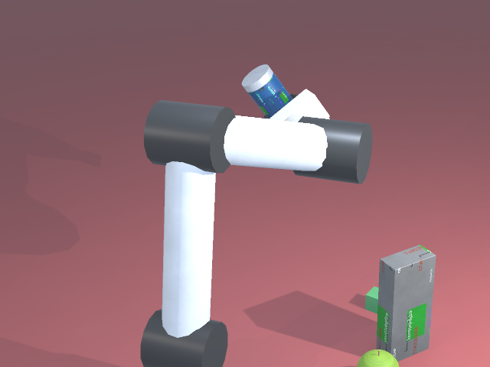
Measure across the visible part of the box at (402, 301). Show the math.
Real span ~ 9.5 cm
Edges: (378, 300), (431, 304)
Apparent span = sqrt((431 - 378)**2 + (304 - 300)**2) = 53 px
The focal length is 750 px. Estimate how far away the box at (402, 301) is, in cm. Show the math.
Distance = focal length * real span / apparent span = 750 * 9.5 / 53 = 134.4 cm
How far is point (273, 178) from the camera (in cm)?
195.3
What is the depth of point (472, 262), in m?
1.559
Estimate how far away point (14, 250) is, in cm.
169.1
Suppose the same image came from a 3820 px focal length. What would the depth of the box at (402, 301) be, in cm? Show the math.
Distance = focal length * real span / apparent span = 3820 * 9.5 / 53 = 684.7 cm
